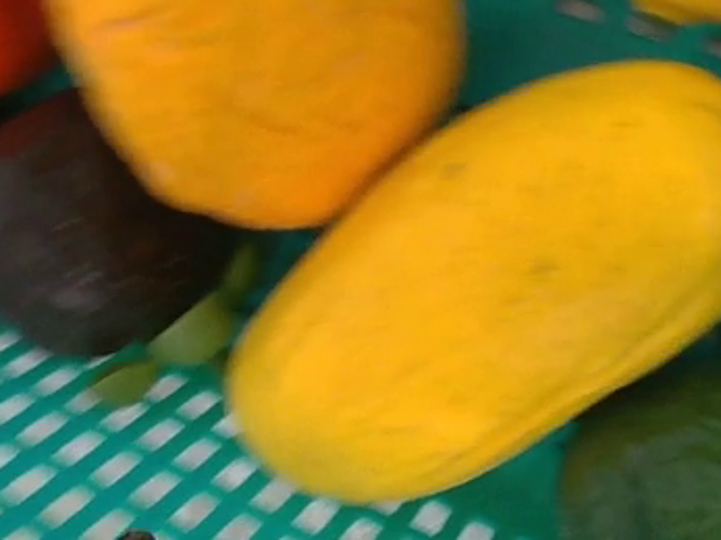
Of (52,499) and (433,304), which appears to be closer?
(433,304)

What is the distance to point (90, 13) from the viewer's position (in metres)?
0.131

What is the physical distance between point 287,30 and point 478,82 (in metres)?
0.061

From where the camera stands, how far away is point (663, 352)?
0.121 meters

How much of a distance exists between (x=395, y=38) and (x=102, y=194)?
0.237 feet

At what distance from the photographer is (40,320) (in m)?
0.176

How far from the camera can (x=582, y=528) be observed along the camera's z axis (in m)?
0.132

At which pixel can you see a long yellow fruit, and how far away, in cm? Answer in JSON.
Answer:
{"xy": [516, 268], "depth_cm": 11.9}

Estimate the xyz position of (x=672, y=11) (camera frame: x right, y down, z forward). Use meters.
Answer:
(0.049, -0.041, 0.124)

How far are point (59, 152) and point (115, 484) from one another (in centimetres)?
7.0

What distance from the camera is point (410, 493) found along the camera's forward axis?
148 mm

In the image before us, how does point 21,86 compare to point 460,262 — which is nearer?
point 460,262

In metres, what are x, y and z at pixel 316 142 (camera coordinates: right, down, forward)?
(-0.007, -0.021, 0.135)

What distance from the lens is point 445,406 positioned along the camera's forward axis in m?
0.131

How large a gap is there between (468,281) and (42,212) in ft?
0.307

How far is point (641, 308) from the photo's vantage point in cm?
11.5

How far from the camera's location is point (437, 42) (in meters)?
0.138
